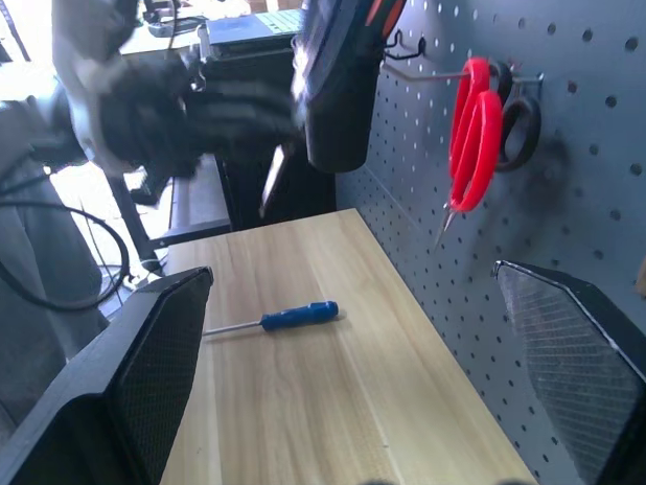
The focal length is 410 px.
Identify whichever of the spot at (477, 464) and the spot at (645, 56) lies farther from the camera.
the spot at (477, 464)
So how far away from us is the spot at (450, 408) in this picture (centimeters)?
36.3 cm
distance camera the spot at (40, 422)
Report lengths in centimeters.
5.5 cm
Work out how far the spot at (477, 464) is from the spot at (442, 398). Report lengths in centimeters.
6.0 cm
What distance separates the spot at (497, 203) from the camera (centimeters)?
28.3 cm
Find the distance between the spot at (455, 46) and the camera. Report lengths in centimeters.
29.7 cm
